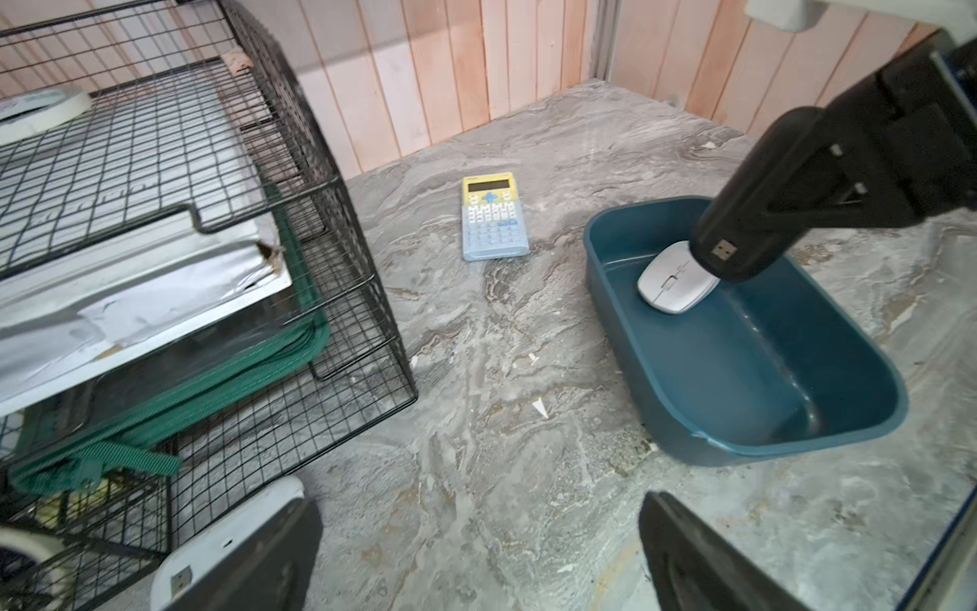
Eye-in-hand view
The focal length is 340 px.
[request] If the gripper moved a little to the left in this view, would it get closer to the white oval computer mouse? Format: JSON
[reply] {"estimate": "no"}
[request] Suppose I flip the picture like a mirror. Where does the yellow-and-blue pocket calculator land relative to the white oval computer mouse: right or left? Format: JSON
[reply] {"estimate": "right"}
